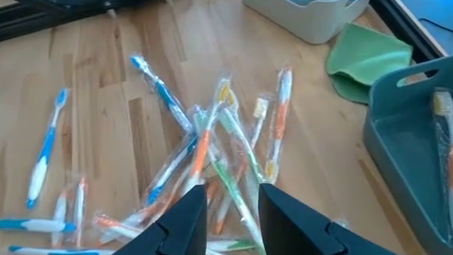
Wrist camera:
For the fingertips to be even with the dark teal bin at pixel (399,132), the arm must advance 24.5 centimetres.
The sideways correction needed to align the end effector with the dark teal bin is 21.9 centimetres to the right.
